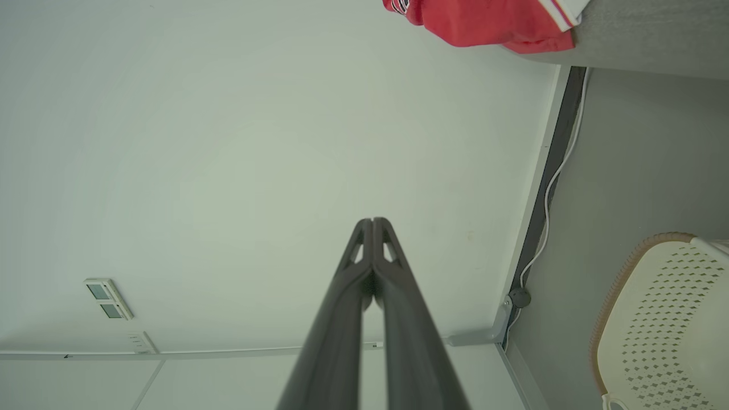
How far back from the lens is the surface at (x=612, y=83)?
48.2cm or so.

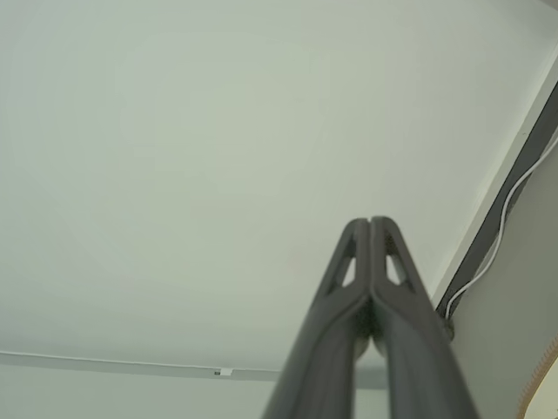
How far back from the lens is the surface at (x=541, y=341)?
54.5cm or so.

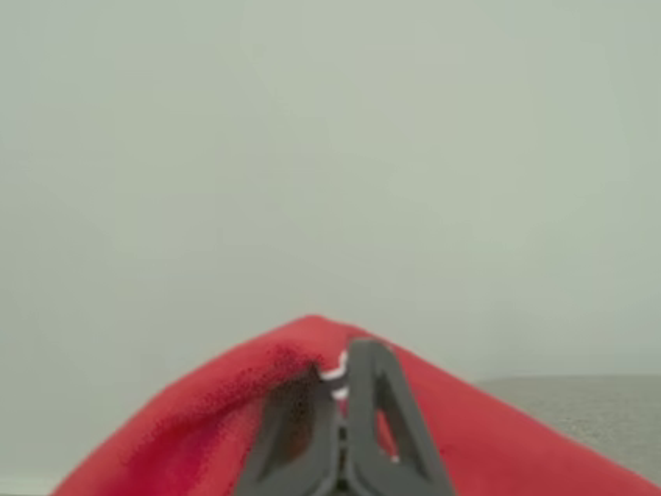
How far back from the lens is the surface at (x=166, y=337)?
62.8cm or so.

